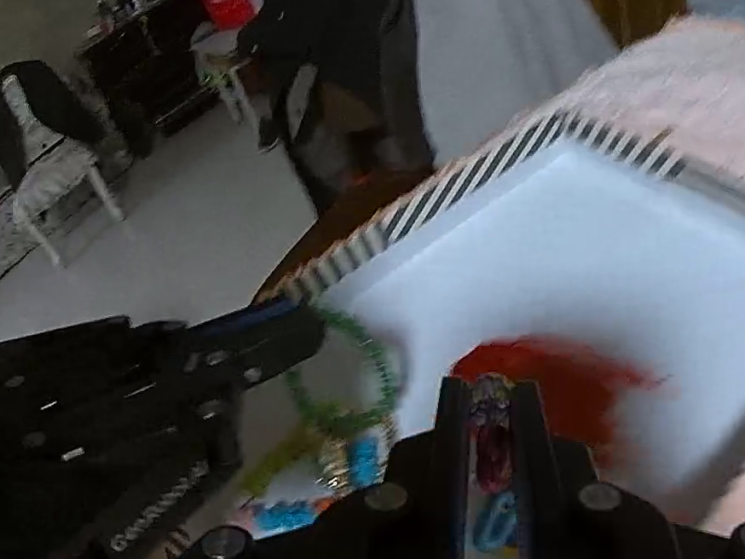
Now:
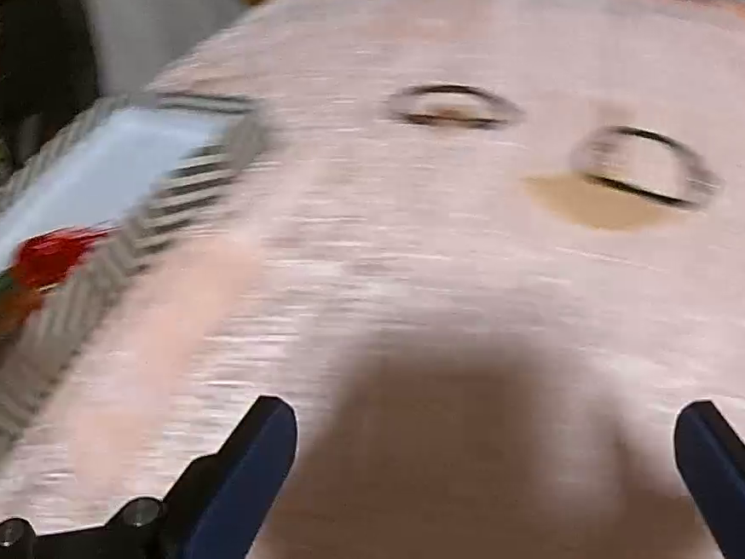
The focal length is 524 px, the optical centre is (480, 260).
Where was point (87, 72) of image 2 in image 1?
[400, 38]
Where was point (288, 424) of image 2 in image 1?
on the gripper
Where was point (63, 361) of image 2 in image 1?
out of view
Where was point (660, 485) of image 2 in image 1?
out of view
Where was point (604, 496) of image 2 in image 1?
out of view
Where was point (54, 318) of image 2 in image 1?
out of view
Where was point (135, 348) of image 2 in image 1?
out of view
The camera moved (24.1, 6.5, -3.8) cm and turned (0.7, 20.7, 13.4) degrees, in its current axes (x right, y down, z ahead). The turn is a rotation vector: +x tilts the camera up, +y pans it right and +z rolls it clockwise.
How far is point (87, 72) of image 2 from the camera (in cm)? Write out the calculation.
Match in image 1: (400, 38)
Lens distortion: too large to triangulate
Depth by eye ~ 73.5 cm
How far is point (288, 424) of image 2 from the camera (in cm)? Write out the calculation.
Match in image 1: it moves with the camera, so can't triangulate
Depth by eye ~ 10.6 cm
